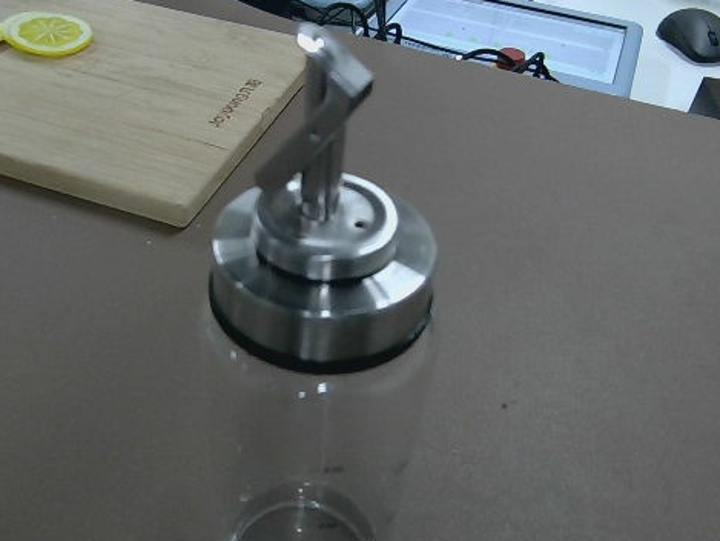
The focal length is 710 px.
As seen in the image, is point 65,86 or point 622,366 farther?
point 65,86

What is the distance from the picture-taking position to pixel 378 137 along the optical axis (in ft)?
1.64

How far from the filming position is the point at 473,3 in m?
0.89

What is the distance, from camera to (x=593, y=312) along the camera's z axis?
0.39m

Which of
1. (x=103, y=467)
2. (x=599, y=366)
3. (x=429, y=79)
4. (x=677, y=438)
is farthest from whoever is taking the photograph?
(x=429, y=79)

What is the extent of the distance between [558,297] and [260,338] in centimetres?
28.1

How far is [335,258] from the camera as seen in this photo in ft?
0.48

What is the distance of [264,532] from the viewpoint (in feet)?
0.63

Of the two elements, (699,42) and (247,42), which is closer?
(247,42)

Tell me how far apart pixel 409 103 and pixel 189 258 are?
234 mm

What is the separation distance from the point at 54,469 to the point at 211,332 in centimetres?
17.0

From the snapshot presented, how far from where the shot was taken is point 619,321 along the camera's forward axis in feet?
1.27

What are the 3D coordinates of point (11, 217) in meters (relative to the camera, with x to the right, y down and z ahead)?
(-0.201, -0.030, 0.398)

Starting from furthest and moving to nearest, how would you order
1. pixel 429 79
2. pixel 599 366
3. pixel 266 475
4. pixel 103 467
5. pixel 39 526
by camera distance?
pixel 429 79 → pixel 599 366 → pixel 103 467 → pixel 39 526 → pixel 266 475

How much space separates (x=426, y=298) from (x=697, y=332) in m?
0.28

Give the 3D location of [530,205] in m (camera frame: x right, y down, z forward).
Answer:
(0.108, -0.042, 0.459)

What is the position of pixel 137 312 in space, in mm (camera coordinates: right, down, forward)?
(-113, 22, 356)

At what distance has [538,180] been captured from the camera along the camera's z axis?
1.573 feet

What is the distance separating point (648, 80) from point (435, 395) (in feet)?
2.12

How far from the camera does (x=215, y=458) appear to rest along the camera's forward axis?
0.19m

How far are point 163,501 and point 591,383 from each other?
0.21 m

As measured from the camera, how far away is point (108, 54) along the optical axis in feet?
1.70

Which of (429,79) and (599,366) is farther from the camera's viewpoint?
(429,79)
